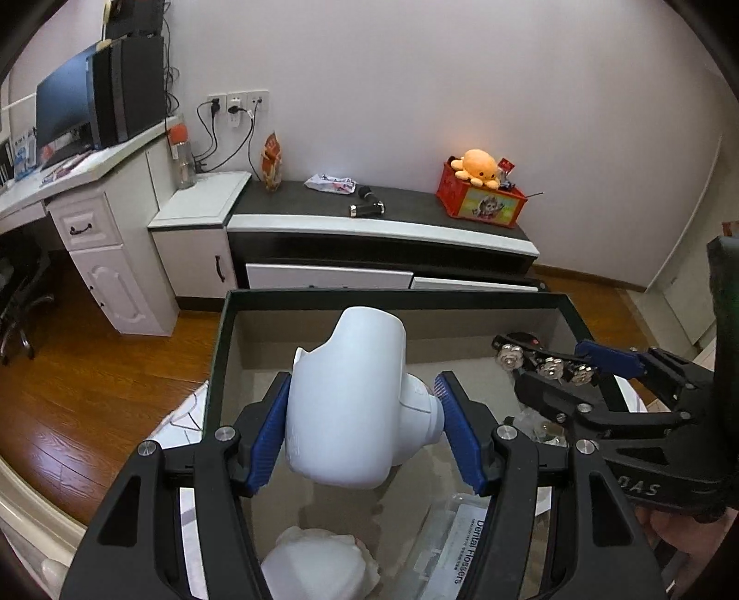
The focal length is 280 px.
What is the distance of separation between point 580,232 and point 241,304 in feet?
6.41

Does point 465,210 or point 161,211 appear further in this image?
point 465,210

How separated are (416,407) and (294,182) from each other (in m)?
1.14

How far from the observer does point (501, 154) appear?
3.435 ft

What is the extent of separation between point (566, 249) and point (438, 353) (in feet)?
6.01

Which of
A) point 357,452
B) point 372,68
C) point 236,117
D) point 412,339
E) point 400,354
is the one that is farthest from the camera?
point 236,117

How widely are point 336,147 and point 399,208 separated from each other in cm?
36.0

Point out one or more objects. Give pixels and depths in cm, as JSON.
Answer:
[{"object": "black hair clip", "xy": [541, 363], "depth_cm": 13.7}, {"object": "dark open box", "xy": [222, 351], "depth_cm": 14.6}]

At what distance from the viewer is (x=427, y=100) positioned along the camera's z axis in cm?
87.4

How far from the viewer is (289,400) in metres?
0.10

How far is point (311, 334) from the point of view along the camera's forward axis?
198mm

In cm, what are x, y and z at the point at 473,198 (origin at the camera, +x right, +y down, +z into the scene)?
(42.5, -40.6, 98.0)

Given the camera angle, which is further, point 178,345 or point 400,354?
point 178,345

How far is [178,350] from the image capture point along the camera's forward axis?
0.94 metres

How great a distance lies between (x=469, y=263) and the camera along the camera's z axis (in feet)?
3.36

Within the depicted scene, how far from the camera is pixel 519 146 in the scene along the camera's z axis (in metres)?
1.01

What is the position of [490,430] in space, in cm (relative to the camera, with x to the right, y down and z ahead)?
(4.0, 3.9, 7.5)

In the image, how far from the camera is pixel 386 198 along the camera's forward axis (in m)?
1.06
